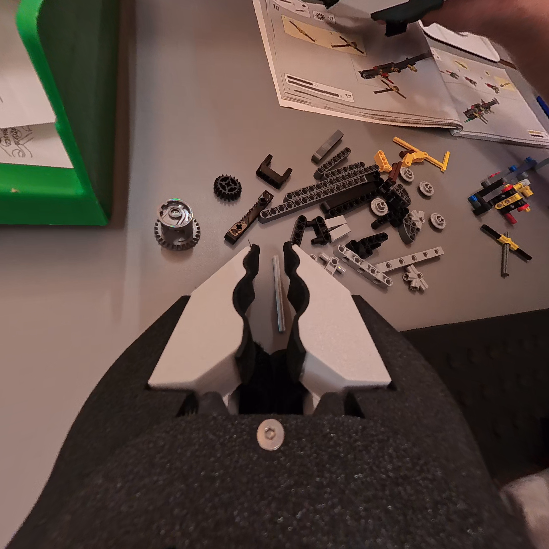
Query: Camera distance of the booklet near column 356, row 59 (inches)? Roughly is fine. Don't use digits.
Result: Twelve inches.
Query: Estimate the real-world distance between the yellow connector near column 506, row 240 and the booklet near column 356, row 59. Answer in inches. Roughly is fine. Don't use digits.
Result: Twelve inches.
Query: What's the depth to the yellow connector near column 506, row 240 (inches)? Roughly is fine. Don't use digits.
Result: Ten inches.
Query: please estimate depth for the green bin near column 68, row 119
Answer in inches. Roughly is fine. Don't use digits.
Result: Three inches.
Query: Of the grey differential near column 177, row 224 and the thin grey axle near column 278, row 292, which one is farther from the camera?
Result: The thin grey axle.
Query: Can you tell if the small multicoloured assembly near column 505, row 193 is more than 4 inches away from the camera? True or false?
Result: True.
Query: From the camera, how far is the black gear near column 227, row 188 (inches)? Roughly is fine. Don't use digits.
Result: Seven inches.
